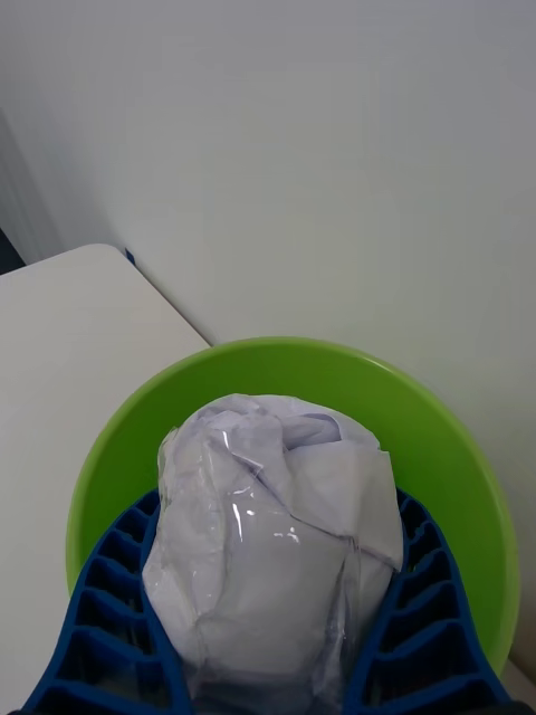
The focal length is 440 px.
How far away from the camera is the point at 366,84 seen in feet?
0.71

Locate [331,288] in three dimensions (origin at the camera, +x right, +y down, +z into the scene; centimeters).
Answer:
(4.8, -5.1, 31.1)

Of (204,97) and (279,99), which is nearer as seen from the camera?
(279,99)

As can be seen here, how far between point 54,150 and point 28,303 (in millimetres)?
310

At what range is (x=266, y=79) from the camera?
0.27m

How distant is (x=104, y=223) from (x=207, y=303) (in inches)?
11.33

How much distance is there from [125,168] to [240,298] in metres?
0.23

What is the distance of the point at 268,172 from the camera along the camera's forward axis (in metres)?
0.31

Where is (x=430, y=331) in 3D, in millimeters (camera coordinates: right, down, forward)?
(98, -17, 257)

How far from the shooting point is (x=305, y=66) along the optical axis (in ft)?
0.79

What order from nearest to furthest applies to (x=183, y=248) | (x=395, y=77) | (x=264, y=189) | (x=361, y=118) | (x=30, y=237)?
(x=395, y=77)
(x=361, y=118)
(x=264, y=189)
(x=183, y=248)
(x=30, y=237)

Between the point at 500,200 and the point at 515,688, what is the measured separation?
1.093ft

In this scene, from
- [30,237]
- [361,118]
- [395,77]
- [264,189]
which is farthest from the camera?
[30,237]

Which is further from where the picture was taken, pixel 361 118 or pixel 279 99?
pixel 279 99

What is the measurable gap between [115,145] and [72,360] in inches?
9.82

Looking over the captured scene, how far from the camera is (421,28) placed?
0.607 feet

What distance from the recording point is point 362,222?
26.1cm

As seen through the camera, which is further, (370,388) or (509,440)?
(509,440)

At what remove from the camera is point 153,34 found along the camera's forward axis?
34.0cm

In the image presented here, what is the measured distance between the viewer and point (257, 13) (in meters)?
0.25

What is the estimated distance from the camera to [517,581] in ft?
0.49

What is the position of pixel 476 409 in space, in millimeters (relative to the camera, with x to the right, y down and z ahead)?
(125, 29, 256)

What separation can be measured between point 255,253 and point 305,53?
0.16 m
